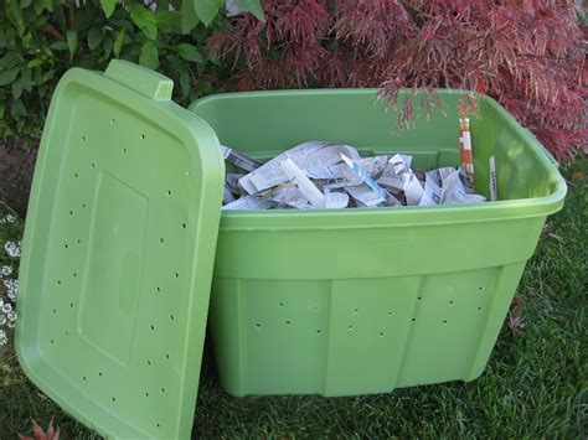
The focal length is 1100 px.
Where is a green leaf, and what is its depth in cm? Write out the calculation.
Position in the image: (144, 20)
Edge pixels: (132, 5), (156, 36)
Span in the image = sqrt((156 - 132)^2 + (36 - 5)^2) = 39 px
Real span: about 7.7 cm
Distance from the camera = focal length * real span / span in the image = 1100 * 7.7 / 39 = 217.2 cm
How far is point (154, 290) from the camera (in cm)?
177.1
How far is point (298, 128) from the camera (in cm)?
227.1
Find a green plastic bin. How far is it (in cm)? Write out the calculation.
Position in the image: (372, 257)
Edge pixels: (212, 324), (555, 167)
Span in the image = sqrt((555 - 212)^2 + (324 - 167)^2) = 377 px
Real span: about 64.8 cm
Distance from the camera = focal length * real span / span in the image = 1100 * 64.8 / 377 = 189.1 cm
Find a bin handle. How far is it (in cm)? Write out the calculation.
Position in the image: (140, 79)
Edge pixels: (108, 65), (170, 92)
Span in the image = sqrt((170 - 108)^2 + (92 - 65)^2) = 68 px
Real span: about 10.9 cm
Distance from the camera = focal length * real span / span in the image = 1100 * 10.9 / 68 = 176.3 cm
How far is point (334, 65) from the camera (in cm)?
226.6
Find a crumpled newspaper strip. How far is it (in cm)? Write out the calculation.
Position in the image: (303, 160)
Edge pixels: (240, 184), (355, 149)
Span in the image = sqrt((355 - 240)^2 + (184 - 149)^2) = 120 px
Real span: about 23.9 cm
Distance from the camera = focal length * real span / span in the image = 1100 * 23.9 / 120 = 219.1 cm
